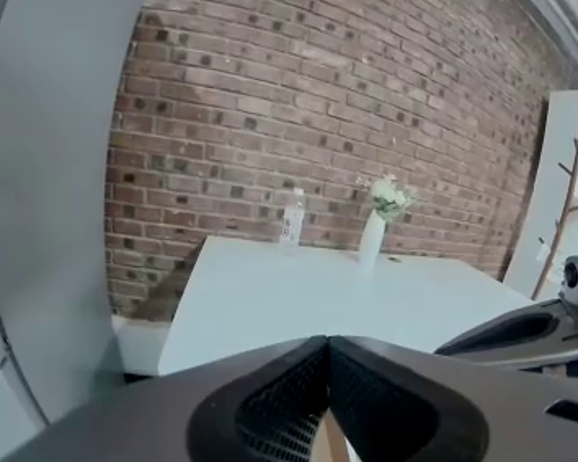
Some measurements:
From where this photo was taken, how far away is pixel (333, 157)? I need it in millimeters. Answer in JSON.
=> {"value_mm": 841}
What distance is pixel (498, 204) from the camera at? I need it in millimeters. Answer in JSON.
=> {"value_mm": 1105}
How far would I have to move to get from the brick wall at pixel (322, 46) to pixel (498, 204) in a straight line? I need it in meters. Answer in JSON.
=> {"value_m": 1.267}
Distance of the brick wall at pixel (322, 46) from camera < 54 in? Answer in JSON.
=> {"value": true}
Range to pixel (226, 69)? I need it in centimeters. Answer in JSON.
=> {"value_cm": 68.1}
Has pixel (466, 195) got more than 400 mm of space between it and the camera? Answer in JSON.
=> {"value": true}
